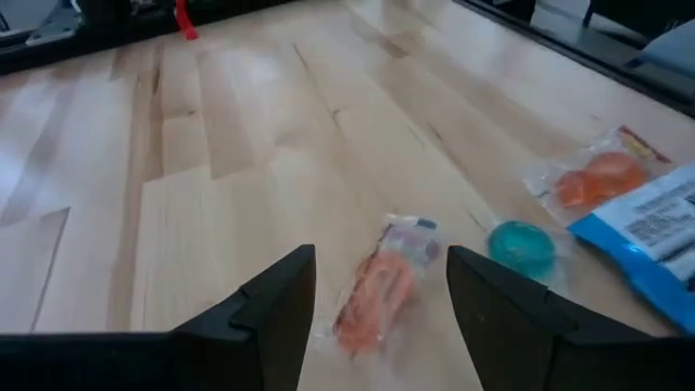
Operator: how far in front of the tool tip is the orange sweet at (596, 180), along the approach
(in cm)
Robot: Close to 6.8 cm.
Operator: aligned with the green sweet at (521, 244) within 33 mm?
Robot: no
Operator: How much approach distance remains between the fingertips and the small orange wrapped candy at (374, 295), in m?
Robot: 0.030 m ahead.
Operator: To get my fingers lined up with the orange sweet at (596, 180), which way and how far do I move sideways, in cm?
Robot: 11.1 cm to the right, roughly.
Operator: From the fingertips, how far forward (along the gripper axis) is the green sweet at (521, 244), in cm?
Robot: Still 3.6 cm.
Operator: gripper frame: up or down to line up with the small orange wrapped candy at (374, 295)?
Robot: Go down.
